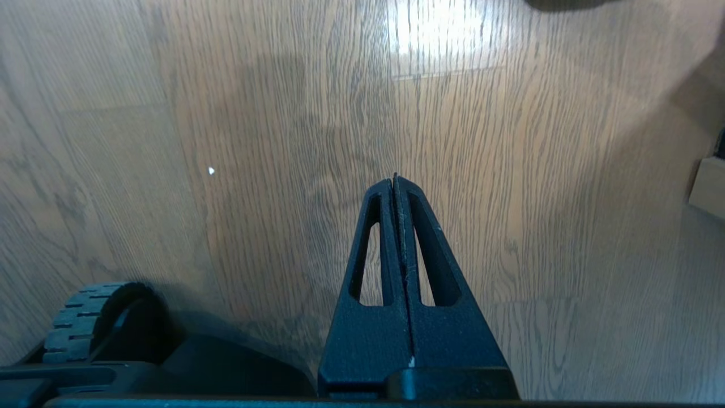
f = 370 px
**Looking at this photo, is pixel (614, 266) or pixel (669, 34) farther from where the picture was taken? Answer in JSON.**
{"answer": "pixel (614, 266)"}

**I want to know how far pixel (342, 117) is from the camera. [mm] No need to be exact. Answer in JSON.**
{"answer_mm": 415}

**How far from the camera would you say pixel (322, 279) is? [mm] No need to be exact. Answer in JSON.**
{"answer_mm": 494}

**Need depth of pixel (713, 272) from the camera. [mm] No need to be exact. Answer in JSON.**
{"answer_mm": 500}

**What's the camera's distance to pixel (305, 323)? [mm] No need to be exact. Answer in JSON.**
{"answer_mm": 522}

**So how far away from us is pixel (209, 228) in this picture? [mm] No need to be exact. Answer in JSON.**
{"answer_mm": 467}

